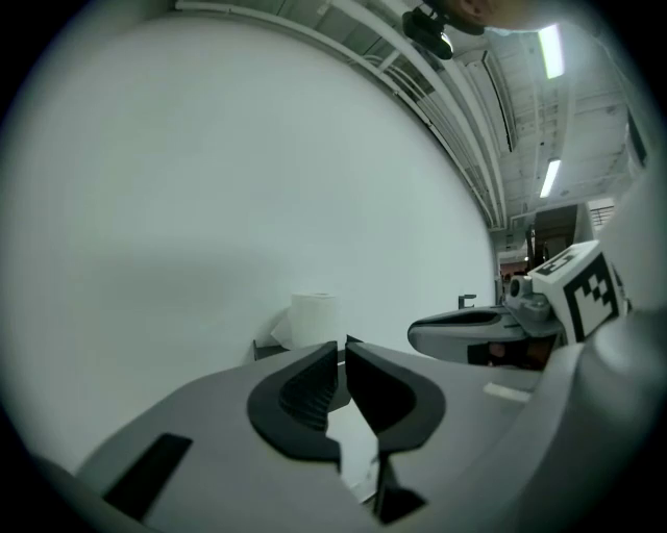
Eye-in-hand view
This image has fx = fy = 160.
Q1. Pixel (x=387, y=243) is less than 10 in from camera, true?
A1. No.

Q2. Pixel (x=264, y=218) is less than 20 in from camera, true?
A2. Yes.

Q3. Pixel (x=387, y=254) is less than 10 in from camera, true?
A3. No.

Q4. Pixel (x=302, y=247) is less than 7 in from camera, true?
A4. No.

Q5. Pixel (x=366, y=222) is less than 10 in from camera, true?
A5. No.

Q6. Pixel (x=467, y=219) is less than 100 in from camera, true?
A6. Yes.

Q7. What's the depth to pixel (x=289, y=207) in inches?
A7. 12.6

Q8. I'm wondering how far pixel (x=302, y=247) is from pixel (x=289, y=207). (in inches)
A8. 3.6

